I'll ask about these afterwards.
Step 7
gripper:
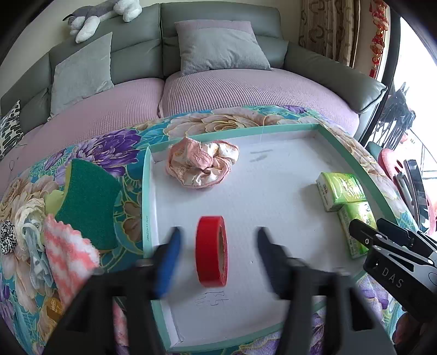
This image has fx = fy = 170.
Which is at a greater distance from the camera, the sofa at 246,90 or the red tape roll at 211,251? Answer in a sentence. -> It's the sofa.
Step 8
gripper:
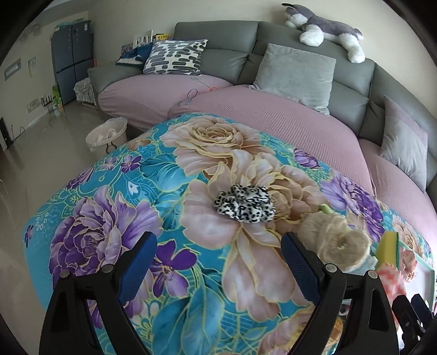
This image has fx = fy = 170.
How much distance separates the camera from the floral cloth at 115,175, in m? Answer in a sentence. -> The depth is 0.259 m.
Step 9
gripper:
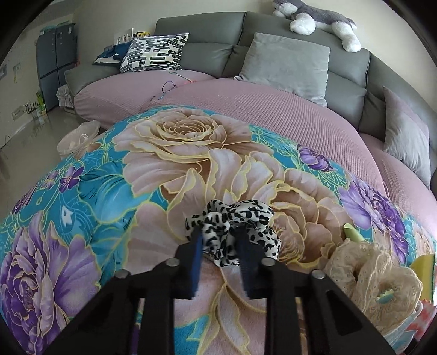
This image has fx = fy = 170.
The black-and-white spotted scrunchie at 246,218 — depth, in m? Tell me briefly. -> Roughly 0.121 m.
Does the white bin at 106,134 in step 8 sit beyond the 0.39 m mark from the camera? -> Yes
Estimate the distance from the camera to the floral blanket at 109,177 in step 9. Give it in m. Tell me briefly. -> Approximately 0.165 m.
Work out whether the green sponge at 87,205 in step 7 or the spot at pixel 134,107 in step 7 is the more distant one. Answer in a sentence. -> The spot at pixel 134,107 in step 7 is farther.
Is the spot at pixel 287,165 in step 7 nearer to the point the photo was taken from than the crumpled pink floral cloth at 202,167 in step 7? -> No
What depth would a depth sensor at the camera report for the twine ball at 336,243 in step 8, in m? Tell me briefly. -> Around 0.166 m.
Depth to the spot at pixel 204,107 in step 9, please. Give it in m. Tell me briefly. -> Close to 0.352 m.
